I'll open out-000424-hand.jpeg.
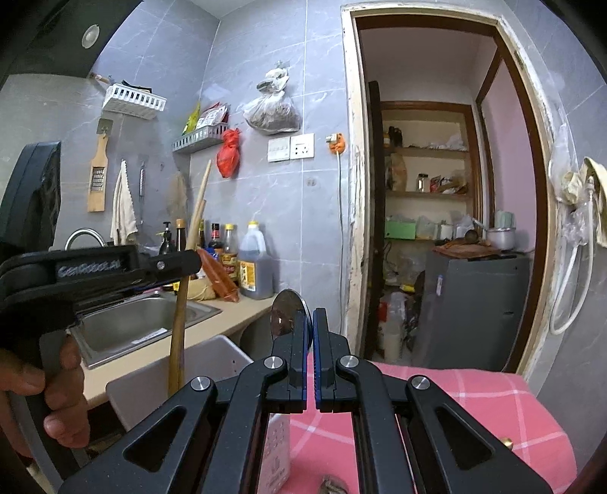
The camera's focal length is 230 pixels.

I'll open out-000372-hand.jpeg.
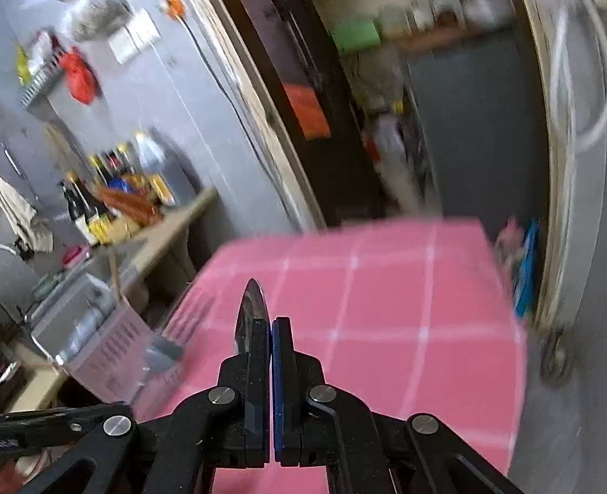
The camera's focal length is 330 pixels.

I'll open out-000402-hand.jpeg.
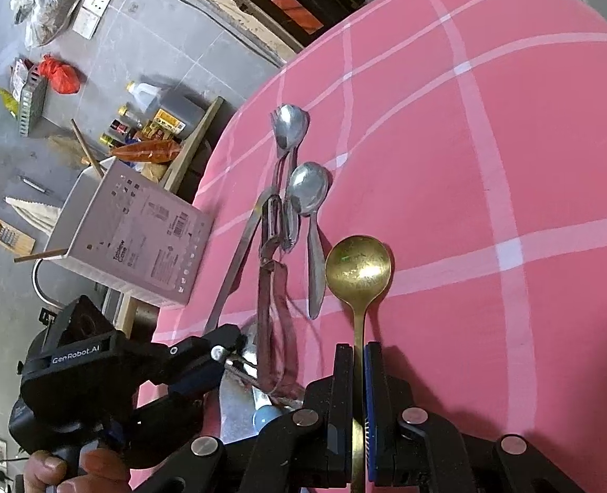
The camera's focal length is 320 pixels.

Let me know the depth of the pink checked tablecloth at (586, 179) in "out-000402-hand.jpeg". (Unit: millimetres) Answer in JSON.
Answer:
{"answer_mm": 75}
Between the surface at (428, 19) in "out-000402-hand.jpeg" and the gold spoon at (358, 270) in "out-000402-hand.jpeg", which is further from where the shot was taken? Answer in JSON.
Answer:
{"answer": "surface at (428, 19) in \"out-000402-hand.jpeg\""}
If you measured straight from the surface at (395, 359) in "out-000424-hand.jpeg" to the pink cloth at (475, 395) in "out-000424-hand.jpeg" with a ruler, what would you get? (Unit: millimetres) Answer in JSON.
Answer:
{"answer_mm": 1475}
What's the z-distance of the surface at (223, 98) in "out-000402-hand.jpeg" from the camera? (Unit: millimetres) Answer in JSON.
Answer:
{"answer_mm": 843}
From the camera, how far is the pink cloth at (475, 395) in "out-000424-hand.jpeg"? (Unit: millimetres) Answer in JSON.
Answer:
{"answer_mm": 235}
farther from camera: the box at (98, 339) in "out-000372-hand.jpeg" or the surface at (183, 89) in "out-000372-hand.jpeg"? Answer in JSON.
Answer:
{"answer": "surface at (183, 89) in \"out-000372-hand.jpeg\""}
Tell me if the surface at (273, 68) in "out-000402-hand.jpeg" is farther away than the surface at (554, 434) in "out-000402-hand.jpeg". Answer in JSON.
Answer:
{"answer": true}
